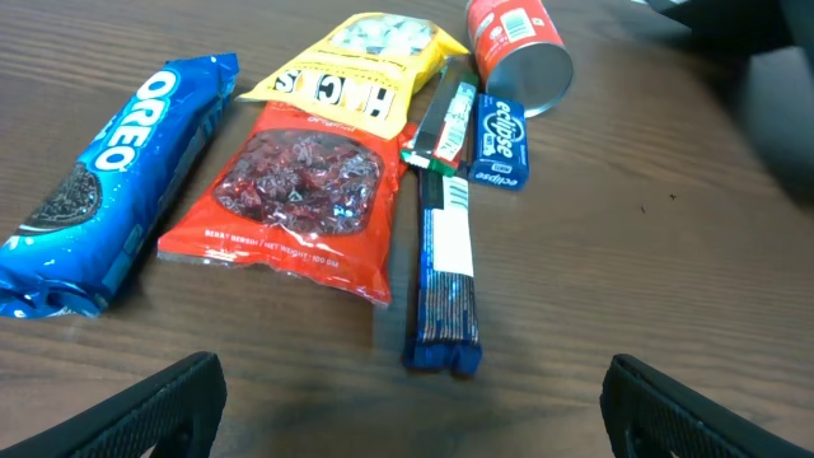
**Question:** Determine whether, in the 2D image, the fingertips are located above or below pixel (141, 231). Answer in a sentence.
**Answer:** In the 2D image, the fingertips are below pixel (141, 231).

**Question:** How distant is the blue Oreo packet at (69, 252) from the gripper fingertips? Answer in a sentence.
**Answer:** The blue Oreo packet at (69, 252) is located 159 millimetres from the end effector's fingertips.

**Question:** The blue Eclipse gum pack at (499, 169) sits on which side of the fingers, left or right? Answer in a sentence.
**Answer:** The blue Eclipse gum pack at (499, 169) is positioned to the gripper's right.

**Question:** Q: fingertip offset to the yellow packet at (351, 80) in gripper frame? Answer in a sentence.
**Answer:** The gripper-frame move from the fingertips to the yellow packet at (351, 80) is 39 millimetres to the left, 40 millimetres up and 223 millimetres forward.

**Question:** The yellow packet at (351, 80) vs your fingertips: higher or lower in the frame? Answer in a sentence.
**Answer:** In the frame, the yellow packet at (351, 80) appears higher than the fingertips.

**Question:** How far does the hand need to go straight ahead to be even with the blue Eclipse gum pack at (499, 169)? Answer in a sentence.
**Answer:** For the fingertips to be even with the blue Eclipse gum pack at (499, 169), the arm must advance 197 millimetres.

